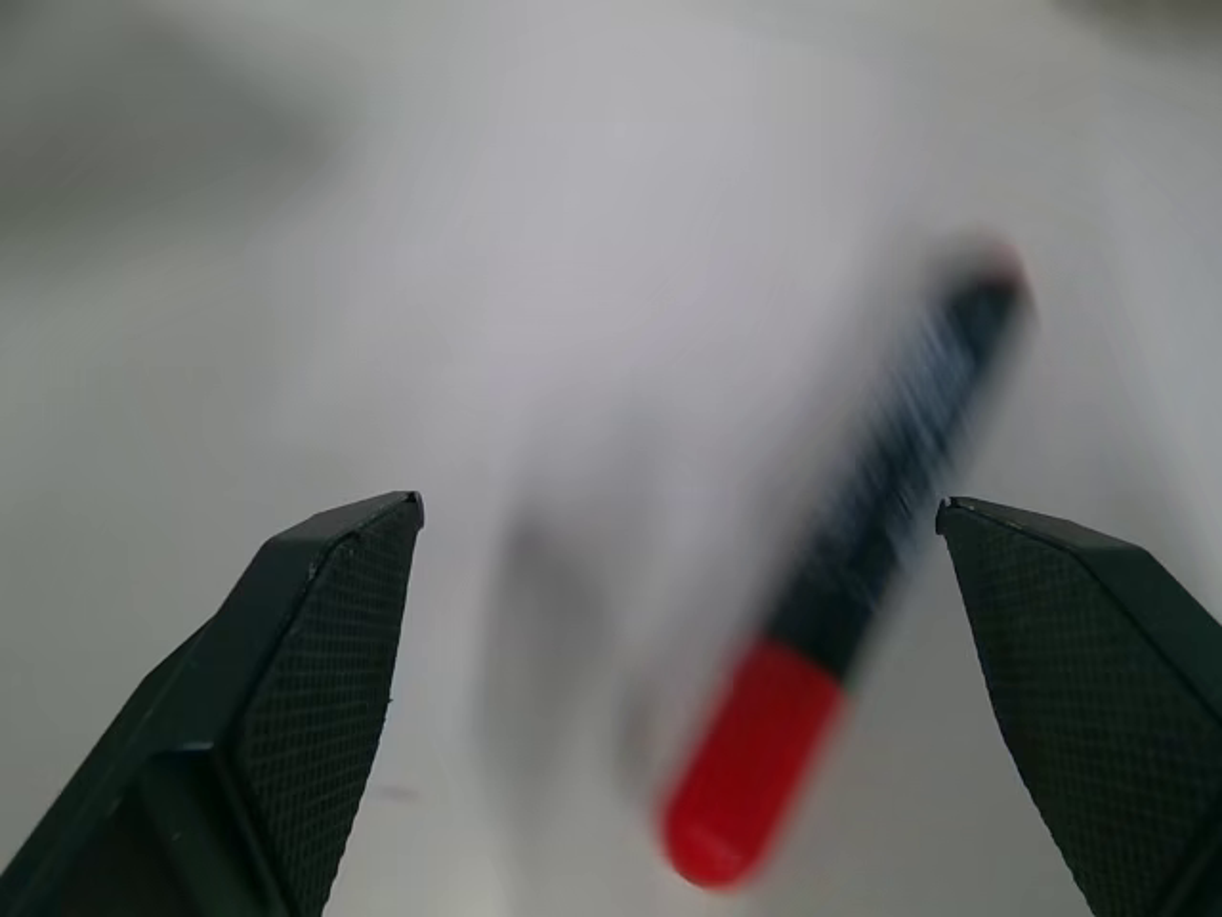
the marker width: 1.5 centimetres
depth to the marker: 12.5 centimetres
